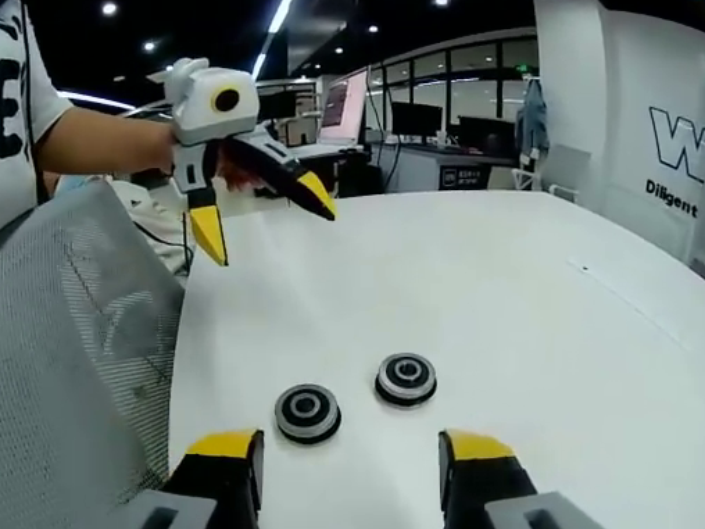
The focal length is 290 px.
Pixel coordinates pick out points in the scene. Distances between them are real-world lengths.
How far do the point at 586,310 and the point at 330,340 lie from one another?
32.3 centimetres

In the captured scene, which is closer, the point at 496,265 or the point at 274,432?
the point at 274,432

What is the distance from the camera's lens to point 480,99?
9.614ft

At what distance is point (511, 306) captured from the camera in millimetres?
300

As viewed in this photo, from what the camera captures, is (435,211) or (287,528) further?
(435,211)

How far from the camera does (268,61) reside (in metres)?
3.518

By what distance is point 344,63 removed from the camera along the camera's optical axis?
395.0 cm

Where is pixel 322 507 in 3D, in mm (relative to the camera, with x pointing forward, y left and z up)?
(124, 16, -136)

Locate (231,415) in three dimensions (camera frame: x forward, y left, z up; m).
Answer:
(0.180, 0.088, -0.108)

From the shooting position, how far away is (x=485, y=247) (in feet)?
1.466

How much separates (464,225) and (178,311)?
0.502m

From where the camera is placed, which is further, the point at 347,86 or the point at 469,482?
the point at 347,86

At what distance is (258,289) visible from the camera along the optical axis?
338 millimetres

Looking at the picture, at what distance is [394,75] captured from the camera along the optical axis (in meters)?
3.991

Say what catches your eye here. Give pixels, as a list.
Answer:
- rubber ring (279, 415)

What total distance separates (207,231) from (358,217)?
38.4cm

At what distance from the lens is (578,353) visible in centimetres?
22.3

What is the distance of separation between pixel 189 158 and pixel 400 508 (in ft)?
0.999
